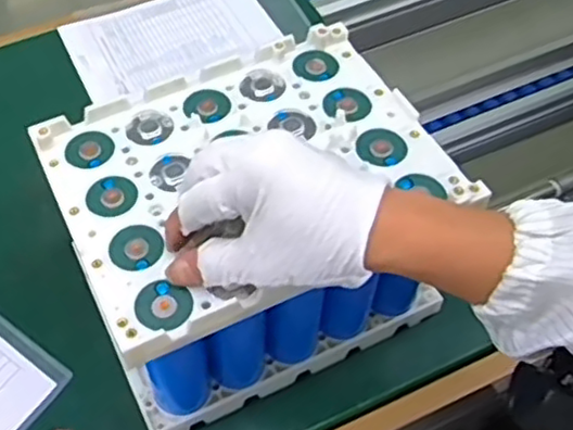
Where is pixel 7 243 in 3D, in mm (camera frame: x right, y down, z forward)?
(-240, 25, 590)

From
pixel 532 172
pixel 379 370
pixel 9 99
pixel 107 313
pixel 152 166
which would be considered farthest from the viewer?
pixel 532 172

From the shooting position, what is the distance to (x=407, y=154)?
463 millimetres

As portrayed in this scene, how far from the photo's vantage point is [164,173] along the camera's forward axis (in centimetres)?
44.7

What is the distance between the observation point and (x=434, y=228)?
0.37 m

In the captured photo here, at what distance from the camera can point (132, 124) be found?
47.7cm

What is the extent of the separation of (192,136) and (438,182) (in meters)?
0.16

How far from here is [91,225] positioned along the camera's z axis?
42.2 cm

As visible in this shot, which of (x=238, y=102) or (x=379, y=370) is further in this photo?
(x=379, y=370)

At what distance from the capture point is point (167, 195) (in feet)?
1.44

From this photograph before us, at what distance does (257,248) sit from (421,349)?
226 mm

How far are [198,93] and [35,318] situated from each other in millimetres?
223

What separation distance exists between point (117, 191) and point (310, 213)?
0.474 feet

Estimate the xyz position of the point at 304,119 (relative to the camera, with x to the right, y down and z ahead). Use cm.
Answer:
(1.1, -6.4, 47.9)

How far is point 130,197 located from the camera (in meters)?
0.44

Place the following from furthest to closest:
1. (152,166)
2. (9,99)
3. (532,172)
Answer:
(532,172)
(9,99)
(152,166)

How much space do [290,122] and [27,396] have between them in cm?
27.7

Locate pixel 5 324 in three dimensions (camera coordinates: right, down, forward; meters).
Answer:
(-0.221, 0.086, 0.542)

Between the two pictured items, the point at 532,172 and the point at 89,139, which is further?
the point at 532,172

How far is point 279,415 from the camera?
0.52 m

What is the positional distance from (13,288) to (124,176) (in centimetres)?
18.9

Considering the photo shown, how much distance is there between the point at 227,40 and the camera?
0.74 metres

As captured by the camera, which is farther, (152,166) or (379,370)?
(379,370)
